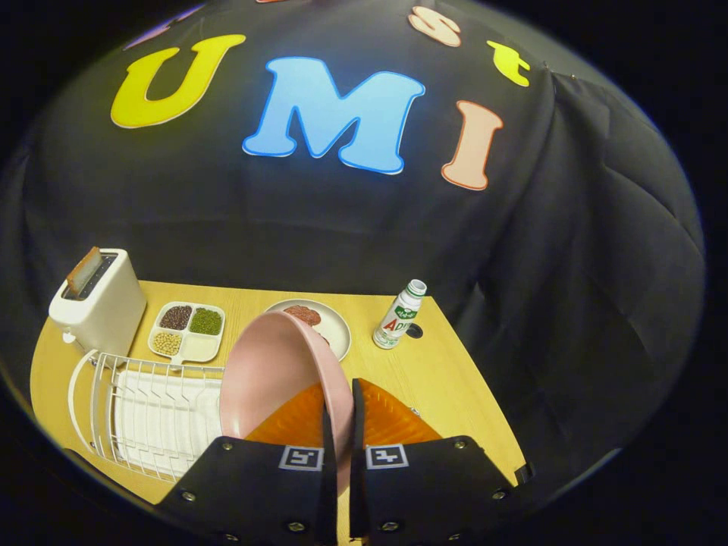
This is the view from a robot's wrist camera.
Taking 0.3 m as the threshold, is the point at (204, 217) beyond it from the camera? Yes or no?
yes
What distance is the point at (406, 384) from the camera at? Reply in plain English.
I'd say 0.477 m.
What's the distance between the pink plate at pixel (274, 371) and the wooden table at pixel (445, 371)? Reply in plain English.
I'd say 0.463 m.
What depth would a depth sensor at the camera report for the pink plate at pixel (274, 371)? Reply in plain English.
Its depth is about 0.198 m.
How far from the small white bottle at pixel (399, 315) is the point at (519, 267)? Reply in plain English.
approx 0.559 m
